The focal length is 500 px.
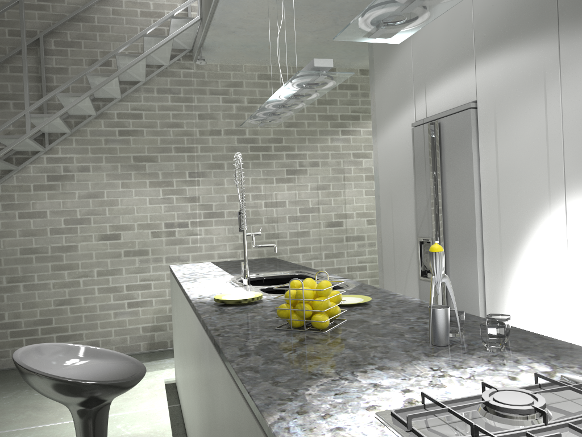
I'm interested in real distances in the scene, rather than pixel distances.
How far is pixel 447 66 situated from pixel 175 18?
239 cm

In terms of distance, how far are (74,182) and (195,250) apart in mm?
1378

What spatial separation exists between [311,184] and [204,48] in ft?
6.03

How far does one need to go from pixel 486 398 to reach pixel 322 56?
4.87 meters

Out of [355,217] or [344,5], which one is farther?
[355,217]

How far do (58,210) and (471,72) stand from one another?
3.93 m

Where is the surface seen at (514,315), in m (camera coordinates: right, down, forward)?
(1.34, 0.58, 3.01)

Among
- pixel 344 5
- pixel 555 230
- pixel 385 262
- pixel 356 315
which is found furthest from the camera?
pixel 385 262

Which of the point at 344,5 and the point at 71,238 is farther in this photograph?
the point at 71,238

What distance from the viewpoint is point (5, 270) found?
4.82 meters

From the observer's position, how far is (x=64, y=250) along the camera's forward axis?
4.96 metres

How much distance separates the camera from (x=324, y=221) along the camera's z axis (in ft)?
18.8

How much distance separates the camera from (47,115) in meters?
4.13

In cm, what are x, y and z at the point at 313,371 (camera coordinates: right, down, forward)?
(6, 38, 124)

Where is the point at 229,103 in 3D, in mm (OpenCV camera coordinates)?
(-658, -1240, 5430)

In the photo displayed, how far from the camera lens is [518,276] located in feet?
9.73

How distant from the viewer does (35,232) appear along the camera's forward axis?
16.0ft

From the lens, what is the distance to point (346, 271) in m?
5.82

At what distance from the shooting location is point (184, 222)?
5293 mm

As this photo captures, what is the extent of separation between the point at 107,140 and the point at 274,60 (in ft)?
6.34

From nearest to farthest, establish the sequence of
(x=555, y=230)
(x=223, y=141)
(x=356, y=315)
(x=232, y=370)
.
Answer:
(x=232, y=370) < (x=356, y=315) < (x=555, y=230) < (x=223, y=141)

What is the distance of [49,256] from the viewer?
16.2ft

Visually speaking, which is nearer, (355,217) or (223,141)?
(223,141)
